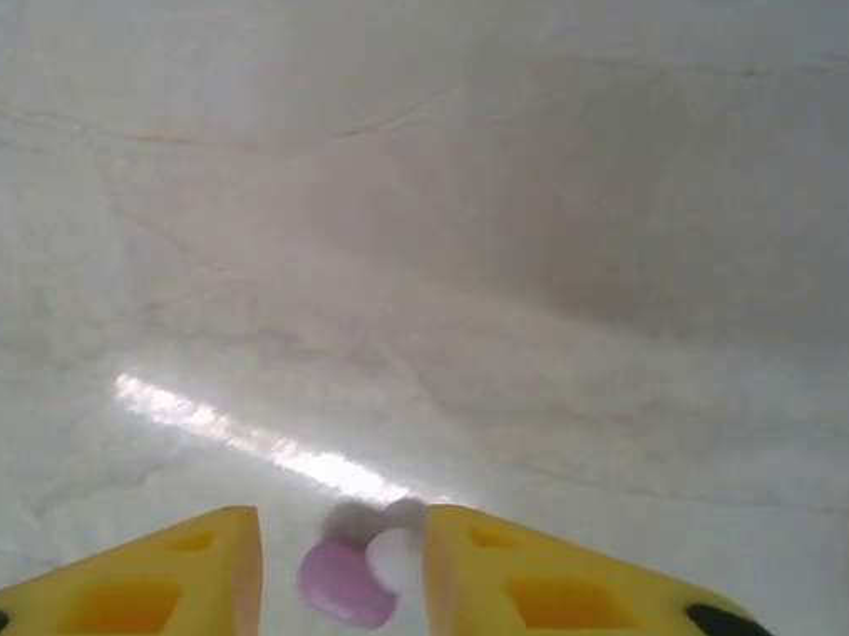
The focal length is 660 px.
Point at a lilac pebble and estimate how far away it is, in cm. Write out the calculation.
Pixel: (335, 583)
Endpoints: (302, 561), (395, 607)
Size in pixels = √((395 - 302)² + (607 - 561)²) = 104 px
Real size ≈ 2.2 cm
Depth = focal length × real size / size in pixels = 660 × 2.2 / 104 = 14.0 cm
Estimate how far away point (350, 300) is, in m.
0.129
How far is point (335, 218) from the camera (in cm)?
12.5
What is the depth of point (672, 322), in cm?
11.3
